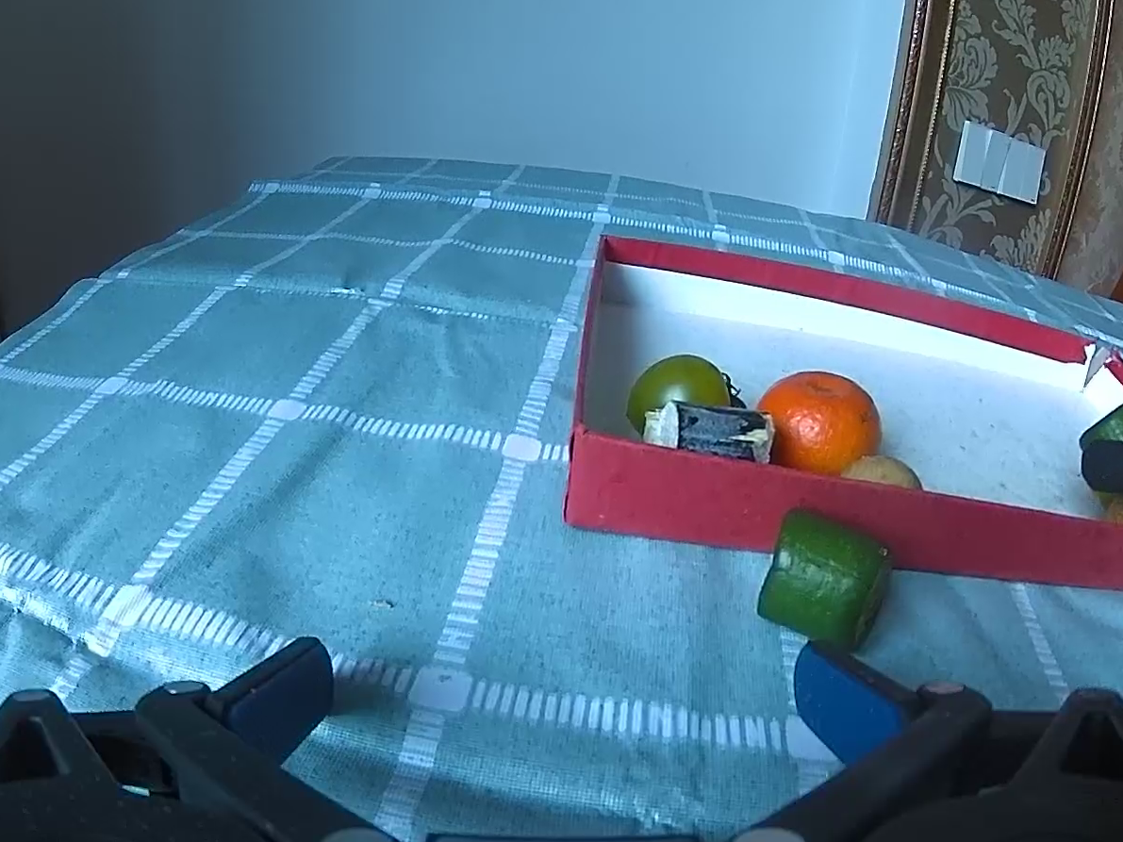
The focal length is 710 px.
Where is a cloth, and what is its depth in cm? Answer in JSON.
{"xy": [304, 416], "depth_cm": 24.5}
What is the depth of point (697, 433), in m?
0.195
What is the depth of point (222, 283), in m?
0.344
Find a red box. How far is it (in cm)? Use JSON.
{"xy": [985, 398], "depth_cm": 31.7}
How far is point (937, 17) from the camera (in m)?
0.652
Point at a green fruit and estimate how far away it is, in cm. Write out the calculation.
Position in the image: (681, 377)
Edges: (627, 404), (722, 373)
Apparent span = √((722 − 627)² + (404 − 373)²) = 100 px
True span ≈ 3.4 cm
Depth = focal length × true span / apparent span = 710 × 3.4 / 100 = 24.1 cm
